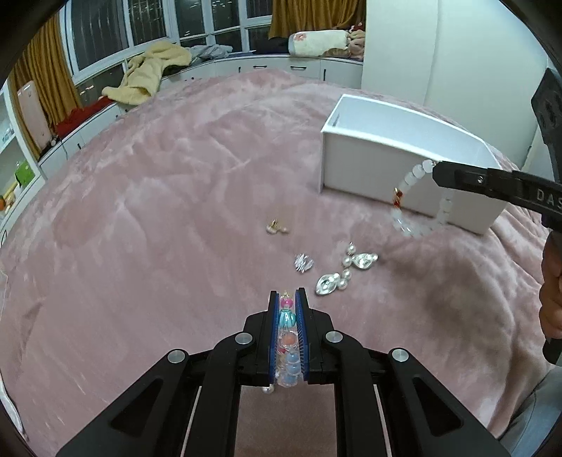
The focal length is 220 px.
Input: Find the real distance, not the image one, between the white box @ (404, 165) and the point at (115, 289). A rough figure will do.
Output: About 384 millimeters apart.
Input: What depth does the camera see the pink blanket @ (158, 211) at? A rough figure will do.
Output: Maybe 268 millimeters.
Input: Which object lies further away from the lens, the point at (325, 340) or the white box @ (404, 165)?
Output: The white box @ (404, 165) is further.
Input: I wonder if the point at (393, 311) is further away from the camera than the point at (323, 390). Answer yes or no.
Output: Yes.
Input: Can you tell how far the point at (115, 289) is from the camera? A rough figure will do.
Output: 203 millimeters, roughly.
